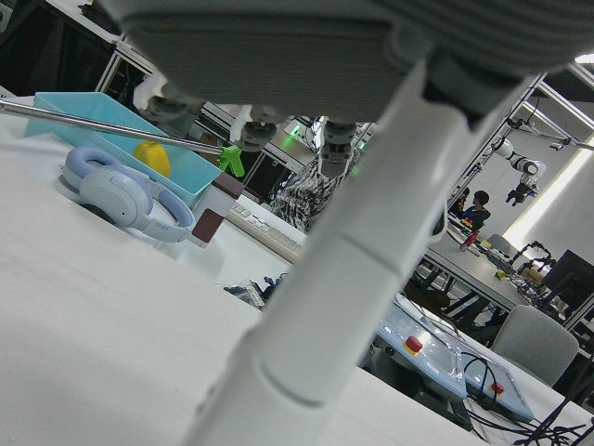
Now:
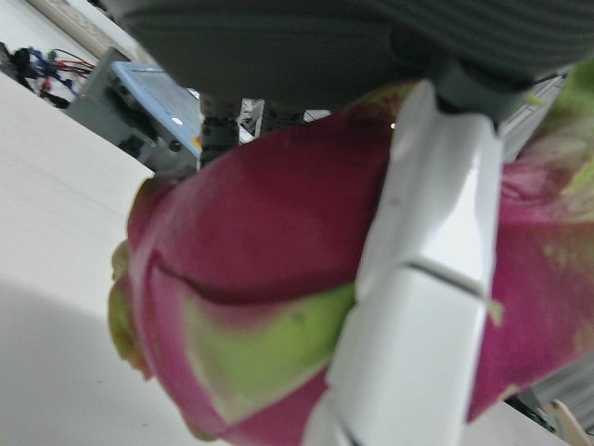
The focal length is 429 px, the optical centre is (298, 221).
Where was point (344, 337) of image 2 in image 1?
out of view
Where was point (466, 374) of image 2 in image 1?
out of view
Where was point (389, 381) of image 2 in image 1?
out of view
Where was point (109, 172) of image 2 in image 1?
[372, 399]
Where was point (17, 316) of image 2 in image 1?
out of view
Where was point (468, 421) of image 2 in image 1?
out of view
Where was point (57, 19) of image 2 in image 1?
[270, 244]
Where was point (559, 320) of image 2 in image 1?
out of view
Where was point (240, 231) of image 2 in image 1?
out of view
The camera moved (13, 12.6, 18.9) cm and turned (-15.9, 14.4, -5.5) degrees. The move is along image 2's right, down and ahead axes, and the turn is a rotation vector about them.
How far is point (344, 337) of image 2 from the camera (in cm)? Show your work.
In image 1: out of view, so can't triangulate
Estimated depth: about 7.1 cm
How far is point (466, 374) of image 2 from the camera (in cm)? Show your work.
In image 1: out of view, so can't triangulate
Estimated depth: about 6.4 cm
